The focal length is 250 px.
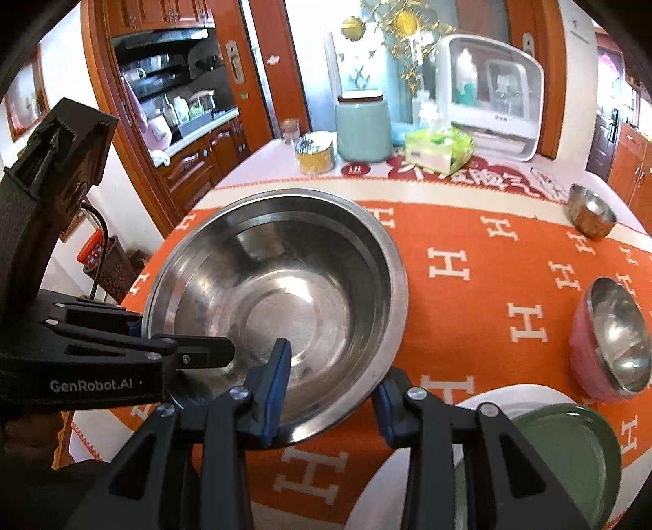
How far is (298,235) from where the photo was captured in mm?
168

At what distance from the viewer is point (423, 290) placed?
9.09 inches

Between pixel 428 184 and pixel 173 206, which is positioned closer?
pixel 428 184

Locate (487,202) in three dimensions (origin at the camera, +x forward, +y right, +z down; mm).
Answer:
(314, 250, -121)

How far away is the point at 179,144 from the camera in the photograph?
105.2 cm

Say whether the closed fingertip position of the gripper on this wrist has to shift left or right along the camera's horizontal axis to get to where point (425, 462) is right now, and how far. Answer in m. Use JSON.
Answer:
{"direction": "right", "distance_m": 0.024}

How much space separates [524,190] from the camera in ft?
1.099

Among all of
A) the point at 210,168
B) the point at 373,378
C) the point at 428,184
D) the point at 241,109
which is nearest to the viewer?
the point at 373,378

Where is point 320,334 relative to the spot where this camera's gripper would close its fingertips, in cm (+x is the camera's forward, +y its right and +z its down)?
(2.2, -0.5, -0.3)

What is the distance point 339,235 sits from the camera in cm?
15.2

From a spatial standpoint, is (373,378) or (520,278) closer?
(373,378)

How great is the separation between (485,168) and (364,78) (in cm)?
41.1

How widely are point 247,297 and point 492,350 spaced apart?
20.8 centimetres

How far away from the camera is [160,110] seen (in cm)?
104.1

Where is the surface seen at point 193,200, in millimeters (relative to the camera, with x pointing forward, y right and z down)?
(1265, -787, -472)

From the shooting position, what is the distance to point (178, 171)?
3.604 ft

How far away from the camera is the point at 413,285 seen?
0.237 metres

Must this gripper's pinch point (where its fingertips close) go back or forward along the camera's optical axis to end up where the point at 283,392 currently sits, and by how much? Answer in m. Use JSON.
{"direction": "back", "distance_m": 0.038}

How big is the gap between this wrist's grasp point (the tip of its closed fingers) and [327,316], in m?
0.029

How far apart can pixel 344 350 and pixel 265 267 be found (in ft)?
0.277

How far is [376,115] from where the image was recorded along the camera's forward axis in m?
0.371

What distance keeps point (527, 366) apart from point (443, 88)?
1.784 feet

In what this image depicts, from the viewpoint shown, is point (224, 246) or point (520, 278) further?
point (520, 278)

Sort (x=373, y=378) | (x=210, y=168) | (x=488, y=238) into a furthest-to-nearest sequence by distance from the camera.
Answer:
(x=210, y=168), (x=488, y=238), (x=373, y=378)

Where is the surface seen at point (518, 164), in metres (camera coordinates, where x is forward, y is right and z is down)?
(0.410, 0.451, -0.274)

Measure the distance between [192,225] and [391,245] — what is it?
38.8 centimetres

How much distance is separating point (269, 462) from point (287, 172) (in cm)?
47.3
